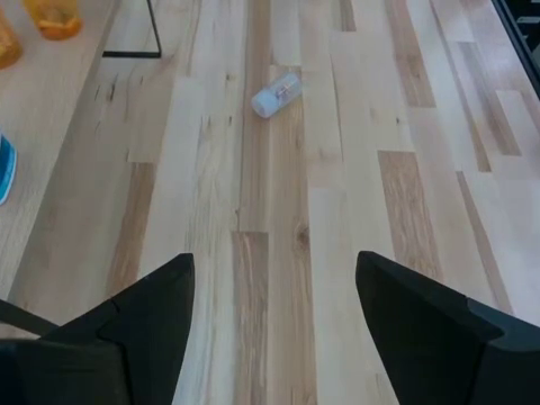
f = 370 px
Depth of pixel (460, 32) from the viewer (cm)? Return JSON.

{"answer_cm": 58.4}

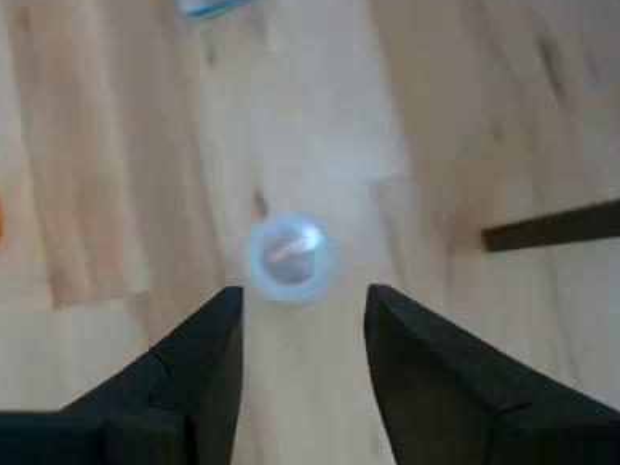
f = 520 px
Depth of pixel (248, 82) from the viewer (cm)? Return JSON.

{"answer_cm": 24.5}

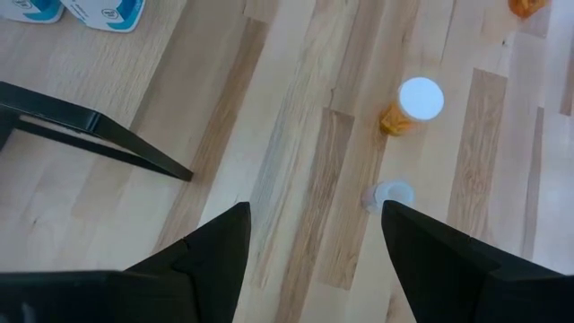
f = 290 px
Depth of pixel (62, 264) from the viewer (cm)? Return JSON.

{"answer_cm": 29.3}

